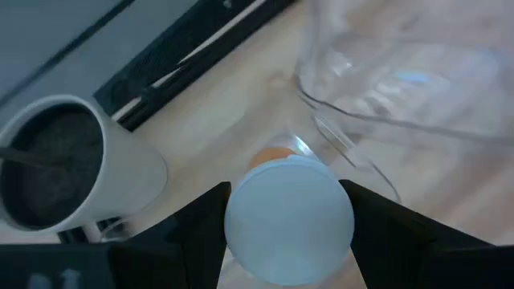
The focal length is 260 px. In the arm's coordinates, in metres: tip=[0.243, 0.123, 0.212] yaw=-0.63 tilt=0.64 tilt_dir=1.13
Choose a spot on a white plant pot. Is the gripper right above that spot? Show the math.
White plant pot: pixel (70, 170)
Going straight down, the gripper lands at: (283, 192)
Error right in the picture ≈ -0.206 m
Error up in the picture ≈ 0.034 m
Picture right, in the arm's axes = (cos(yaw), sin(yaw)) = (cos(-0.63), sin(-0.63)) = (0.808, -0.589)
Picture up, in the arm's axes = (-sin(yaw), cos(yaw)) = (0.589, 0.808)
Move = error right × picture right + error up × picture up = -0.206 × (0.808, -0.589) + 0.034 × (0.589, 0.808) = (-0.146, 0.149) m
Goal = tip + move = (0.243, 0.123) + (-0.146, 0.149) = (0.097, 0.272) m
Distance to move = √((-0.146)² + 0.149²) = 0.209 m
Lined up (within 0.02 m)? 0.209 ≥ 0.02, so no
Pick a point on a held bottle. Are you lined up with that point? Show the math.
Held bottle: pixel (287, 218)
Going straight down, the gripper lands at: (283, 192)
Error right in the picture ≈ 0.002 m
Error up in the picture ≈ -0.011 m
Picture right, in the arm's axes = (cos(yaw), sin(yaw)) = (cos(-0.63), sin(-0.63)) = (0.808, -0.589)
Picture up, in the arm's axes = (-sin(yaw), cos(yaw)) = (0.589, 0.808)
Move = error right × picture right + error up × picture up = 0.002 × (0.808, -0.589) + (-0.011) × (0.589, 0.808) = (-0.005, -0.010) m
Goal = tip + move = (0.243, 0.123) + (-0.005, -0.010) = (0.238, 0.113) m
Distance to move = √((-0.005)² + (-0.010)²) = 0.011 m
Lined up (within 0.02 m)? 0.011 < 0.02, so yes
